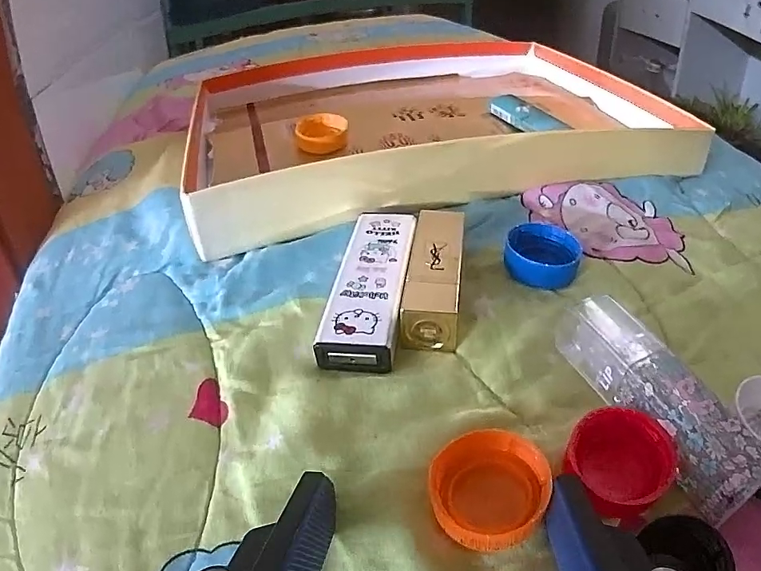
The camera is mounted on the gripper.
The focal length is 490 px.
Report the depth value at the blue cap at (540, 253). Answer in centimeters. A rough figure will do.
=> It's about 19 cm away.
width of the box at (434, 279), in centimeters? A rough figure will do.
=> It's about 2 cm across.
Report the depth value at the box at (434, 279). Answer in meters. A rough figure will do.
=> Close to 0.16 m.
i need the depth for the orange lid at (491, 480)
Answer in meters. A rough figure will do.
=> Looks like 0.13 m.
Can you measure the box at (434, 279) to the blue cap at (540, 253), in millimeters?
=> My estimate is 54 mm.
